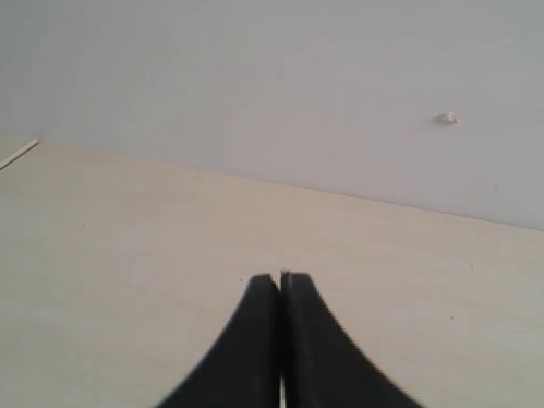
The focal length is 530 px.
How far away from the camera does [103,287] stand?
1.586ft

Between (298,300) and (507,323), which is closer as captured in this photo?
(298,300)

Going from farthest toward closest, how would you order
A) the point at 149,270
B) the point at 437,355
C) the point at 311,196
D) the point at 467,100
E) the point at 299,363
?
the point at 311,196 → the point at 467,100 → the point at 149,270 → the point at 437,355 → the point at 299,363

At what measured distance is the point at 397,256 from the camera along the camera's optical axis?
59.7cm

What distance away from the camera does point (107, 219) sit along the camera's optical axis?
58.1 centimetres

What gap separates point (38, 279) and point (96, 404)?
152mm

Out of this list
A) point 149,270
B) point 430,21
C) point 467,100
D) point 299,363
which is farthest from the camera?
point 467,100

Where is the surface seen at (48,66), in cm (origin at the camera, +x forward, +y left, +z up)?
(66.3, 27.8, 17.2)

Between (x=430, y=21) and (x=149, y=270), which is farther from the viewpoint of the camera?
(x=430, y=21)

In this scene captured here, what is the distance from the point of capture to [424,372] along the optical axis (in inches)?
17.60

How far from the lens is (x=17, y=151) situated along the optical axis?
696mm

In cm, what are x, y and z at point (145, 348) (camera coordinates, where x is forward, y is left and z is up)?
(42.7, 9.8, -11.2)

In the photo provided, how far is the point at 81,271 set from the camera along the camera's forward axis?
0.499 metres

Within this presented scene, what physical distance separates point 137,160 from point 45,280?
271 mm

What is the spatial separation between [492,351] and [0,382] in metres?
0.392

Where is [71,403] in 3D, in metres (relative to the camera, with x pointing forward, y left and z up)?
(0.375, 0.135, -0.133)

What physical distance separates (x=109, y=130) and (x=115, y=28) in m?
0.139

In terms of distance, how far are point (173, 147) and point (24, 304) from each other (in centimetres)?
30.9

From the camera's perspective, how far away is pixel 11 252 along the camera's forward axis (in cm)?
50.9

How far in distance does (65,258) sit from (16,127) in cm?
29.8

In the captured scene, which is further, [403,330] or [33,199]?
[33,199]

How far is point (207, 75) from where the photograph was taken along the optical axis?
64.2 cm

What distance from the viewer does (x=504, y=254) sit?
0.638 m
